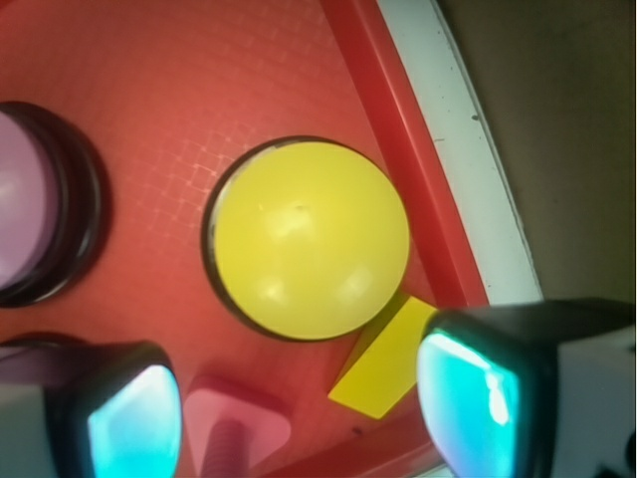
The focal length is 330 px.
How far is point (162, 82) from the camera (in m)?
0.143
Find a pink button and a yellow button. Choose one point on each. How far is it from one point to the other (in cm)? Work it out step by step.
Pink button: at (30, 199), depth ~ 10.9 cm
Yellow button: at (311, 238), depth ~ 11.2 cm
Gap across the image ~ 10.0 cm
Depth gap = 11.2 - 10.9 = 0.3 cm
Straight-line distance = sqrt(gap across the image**2 + depth gap**2) = sqrt(10.0**2 + 0.3**2) = 10.0 cm
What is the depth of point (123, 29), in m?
0.140
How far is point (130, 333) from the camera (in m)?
0.145
